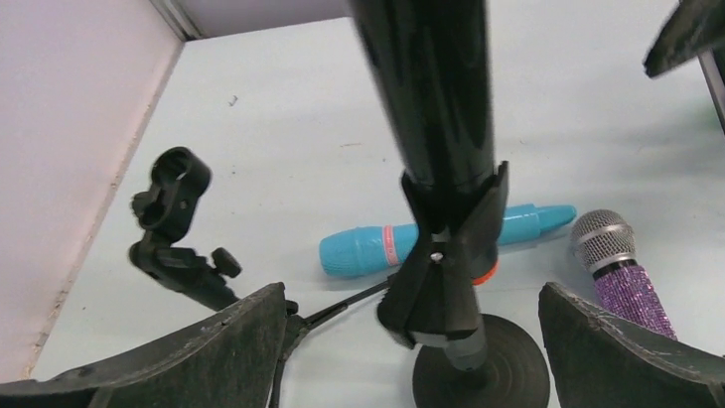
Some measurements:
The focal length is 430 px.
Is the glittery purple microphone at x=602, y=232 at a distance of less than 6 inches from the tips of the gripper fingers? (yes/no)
No
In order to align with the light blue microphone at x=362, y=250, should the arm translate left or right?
left
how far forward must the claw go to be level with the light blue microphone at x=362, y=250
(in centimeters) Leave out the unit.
15.9
